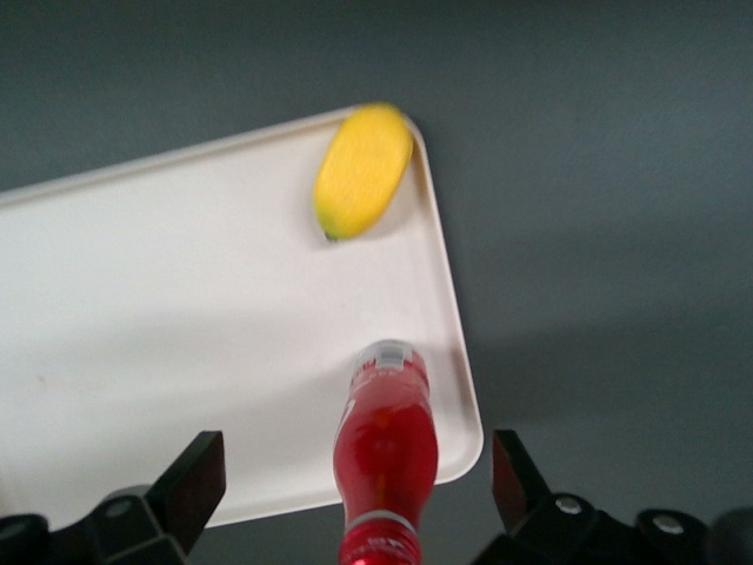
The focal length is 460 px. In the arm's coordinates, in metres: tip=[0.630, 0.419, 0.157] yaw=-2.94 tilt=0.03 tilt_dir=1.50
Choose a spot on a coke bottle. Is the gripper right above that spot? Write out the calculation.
Coke bottle: pixel (386, 436)
Going straight down, the gripper lands at: (371, 318)
Gap right in the picture ≈ 0.010 m
Gap up in the picture ≈ -0.019 m
Picture right, in the arm's axes = (cos(yaw), sin(yaw)) = (cos(-2.94), sin(-2.94)) = (-0.980, -0.200)
Picture up, in the arm's axes = (-sin(yaw), cos(yaw)) = (0.200, -0.980)
Move = gap right × picture right + gap up × picture up = 0.010 × (-0.980, -0.200) + (-0.019) × (0.200, -0.980) = (-0.014, 0.017) m
New position = tip + move = (0.630, 0.419) + (-0.014, 0.017) = (0.616, 0.436) m
Distance to move = √((-0.014)² + 0.017²) = 0.022 m
Lined up (within 0.02 m)? 0.022 ≥ 0.02, so no
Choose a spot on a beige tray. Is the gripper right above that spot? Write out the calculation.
Beige tray: pixel (178, 294)
Going straight down, the gripper lands at: (371, 318)
Gap right in the picture ≈ -0.138 m
Gap up in the picture ≈ 0.021 m
Picture right, in the arm's axes = (cos(yaw), sin(yaw)) = (cos(-2.94), sin(-2.94)) = (-0.980, -0.200)
Picture up, in the arm's axes = (-sin(yaw), cos(yaw)) = (0.200, -0.980)
Move = gap right × picture right + gap up × picture up = -0.138 × (-0.980, -0.200) + 0.021 × (0.200, -0.980) = (0.139, 0.007) m
New position = tip + move = (0.630, 0.419) + (0.139, 0.007) = (0.769, 0.426) m
Distance to move = √(0.139² + 0.007²) = 0.139 m
Lined up (within 0.02 m)? 0.139 ≥ 0.02, so no
